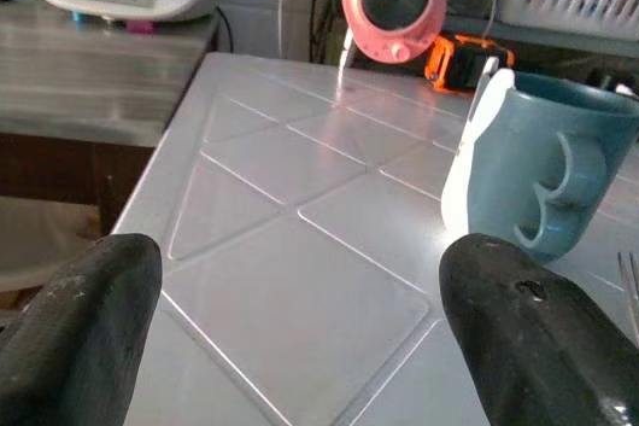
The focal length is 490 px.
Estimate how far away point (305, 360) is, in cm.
18.7
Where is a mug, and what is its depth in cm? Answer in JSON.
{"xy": [539, 161], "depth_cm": 22.7}
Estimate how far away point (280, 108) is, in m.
0.48
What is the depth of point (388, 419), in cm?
16.7
